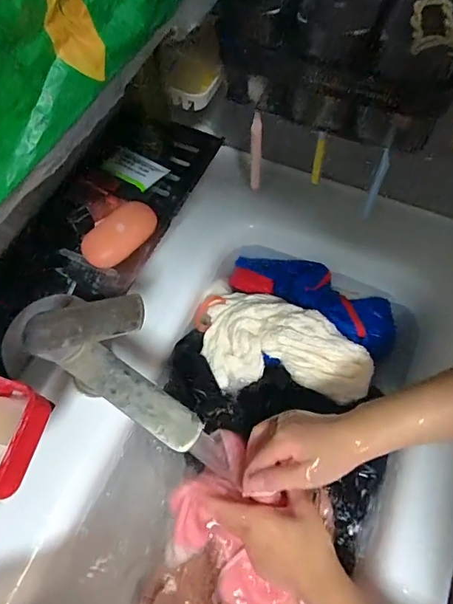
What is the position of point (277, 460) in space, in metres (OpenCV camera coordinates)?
(0.048, 0.148, 0.420)

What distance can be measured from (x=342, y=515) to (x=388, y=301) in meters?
0.29

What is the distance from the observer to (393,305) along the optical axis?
0.63 meters

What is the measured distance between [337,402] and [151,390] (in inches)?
10.36

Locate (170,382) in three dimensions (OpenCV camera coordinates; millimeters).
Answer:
(-73, 103, 571)

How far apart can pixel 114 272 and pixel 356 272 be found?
1.195ft

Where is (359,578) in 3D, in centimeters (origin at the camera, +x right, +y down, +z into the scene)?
(14.0, 28.9, 47.5)

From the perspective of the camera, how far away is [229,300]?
604mm

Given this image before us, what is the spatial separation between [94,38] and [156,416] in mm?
306

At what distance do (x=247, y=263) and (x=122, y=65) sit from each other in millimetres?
459

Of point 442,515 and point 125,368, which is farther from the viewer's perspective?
point 442,515

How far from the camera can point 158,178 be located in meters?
0.49

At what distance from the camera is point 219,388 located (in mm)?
574

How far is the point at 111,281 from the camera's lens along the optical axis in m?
0.44

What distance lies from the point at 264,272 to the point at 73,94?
46.9 cm

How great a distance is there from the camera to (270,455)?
1.388 feet

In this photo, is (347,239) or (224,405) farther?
(347,239)

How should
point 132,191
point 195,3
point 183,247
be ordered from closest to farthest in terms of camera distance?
1. point 195,3
2. point 132,191
3. point 183,247

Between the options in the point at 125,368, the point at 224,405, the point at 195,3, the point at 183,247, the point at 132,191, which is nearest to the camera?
the point at 195,3

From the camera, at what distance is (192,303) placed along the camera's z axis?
633 millimetres

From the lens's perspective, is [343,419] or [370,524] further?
[370,524]

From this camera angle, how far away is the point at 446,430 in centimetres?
40.1

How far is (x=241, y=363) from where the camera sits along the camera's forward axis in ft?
1.90
